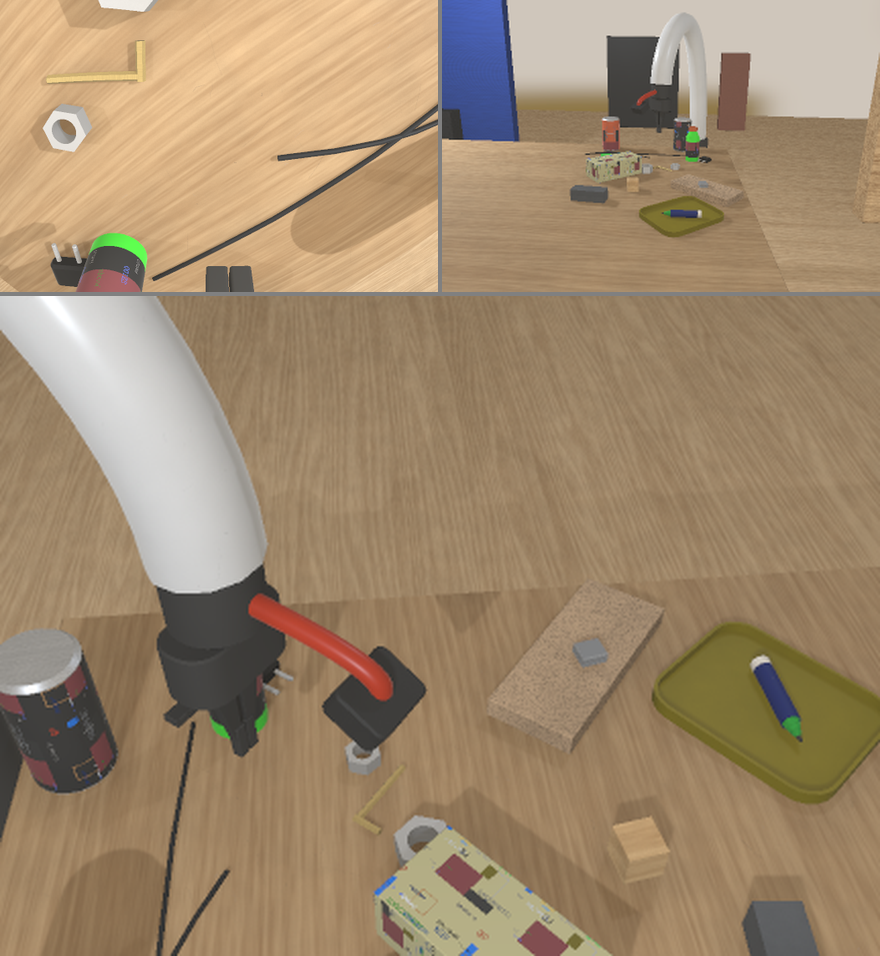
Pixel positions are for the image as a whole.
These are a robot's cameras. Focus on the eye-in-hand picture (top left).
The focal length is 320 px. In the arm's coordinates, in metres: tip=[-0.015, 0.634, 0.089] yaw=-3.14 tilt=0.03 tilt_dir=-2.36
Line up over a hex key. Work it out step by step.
Hex key: at (107, 76)
Spot straight below the gripper: (216, 156)
Gap right in the picture ≈ -0.065 m
Gap up in the picture ≈ 0.056 m
Picture right, in the arm's axes = (cos(yaw), sin(yaw)) = (cos(-3.14), sin(-3.14)) = (-1.000, -0.002)
Picture up, in the arm's axes = (-sin(yaw), cos(yaw)) = (0.002, -1.000)
Move = gap right * picture right + gap up * picture up = -0.065 * (-1.000, -0.002) + 0.056 * (0.002, -1.000) = (0.065, -0.056) m
Target = tip + move = (-0.015, 0.634) + (0.065, -0.056) = (0.050, 0.578) m
Distance to move = sqrt(0.065^2 + (-0.056)^2) = 0.086 m
Lined up before the move (within 0.02 m)? 0.086 >= 0.02, so no
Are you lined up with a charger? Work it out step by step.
Charger: at (68, 267)
Spot straight below the gripper: (216, 156)
Gap right in the picture ≈ -0.121 m
Gap up in the picture ≈ -0.095 m
Picture right, in the arm's axes = (cos(yaw), sin(yaw)) = (cos(-3.14), sin(-3.14)) = (-1.000, -0.002)
Picture up, in the arm's axes = (-sin(yaw), cos(yaw)) = (0.002, -1.000)
Move = gap right * picture right + gap up * picture up = -0.121 * (-1.000, -0.002) + (-0.095) * (0.002, -1.000) = (0.121, 0.095) m
Target = tip + move = (-0.015, 0.634) + (0.121, 0.095) = (0.106, 0.729) m
Distance to move = sqrt(0.121^2 + 0.095^2) = 0.154 m
Lined up (within 0.02 m)? 0.154 >= 0.02, so no
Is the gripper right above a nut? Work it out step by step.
Nut: at (59, 134)
Spot straight below the gripper: (216, 156)
Gap right in the picture ≈ -0.102 m
Gap up in the picture ≈ 0.020 m
Picture right, in the arm's axes = (cos(yaw), sin(yaw)) = (cos(-3.14), sin(-3.14)) = (-1.000, -0.002)
Picture up, in the arm's axes = (-sin(yaw), cos(yaw)) = (0.002, -1.000)
Move = gap right * picture right + gap up * picture up = -0.102 * (-1.000, -0.002) + 0.020 * (0.002, -1.000) = (0.102, -0.020) m
Target = tip + move = (-0.015, 0.634) + (0.102, -0.020) = (0.087, 0.614) m
Distance to move = sqrt(0.102^2 + (-0.020)^2) = 0.104 m
Lined up (within 0.02 m)? 0.104 >= 0.02, so no
